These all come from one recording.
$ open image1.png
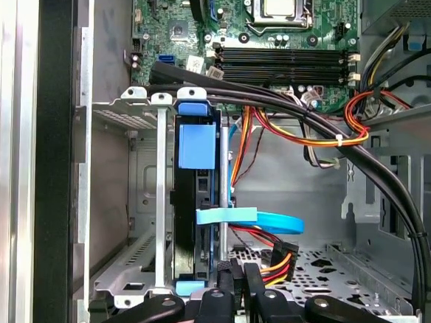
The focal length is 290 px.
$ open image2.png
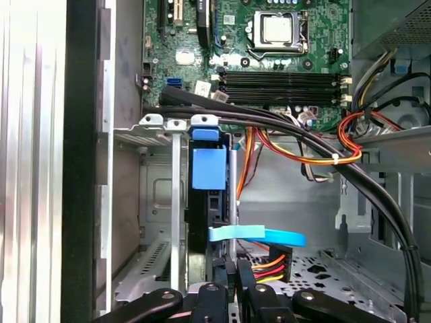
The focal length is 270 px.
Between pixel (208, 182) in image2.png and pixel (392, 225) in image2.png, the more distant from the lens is pixel (392, 225) in image2.png.
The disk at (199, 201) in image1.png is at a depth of 17.8 cm.
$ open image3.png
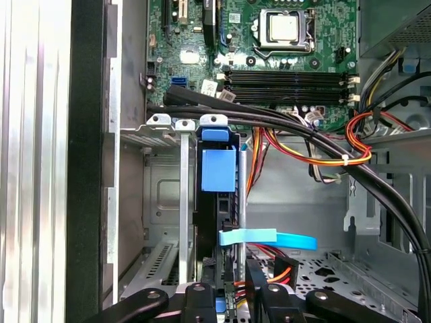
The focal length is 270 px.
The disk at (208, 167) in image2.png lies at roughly 17.3 cm from the camera.
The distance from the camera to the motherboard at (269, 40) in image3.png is 30.8 cm.
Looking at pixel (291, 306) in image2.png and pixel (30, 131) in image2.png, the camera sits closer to pixel (291, 306) in image2.png.
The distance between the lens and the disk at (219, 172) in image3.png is 16.7 cm.
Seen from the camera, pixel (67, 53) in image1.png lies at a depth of 15.8 cm.
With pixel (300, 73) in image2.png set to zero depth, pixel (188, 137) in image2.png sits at -12.8 cm.
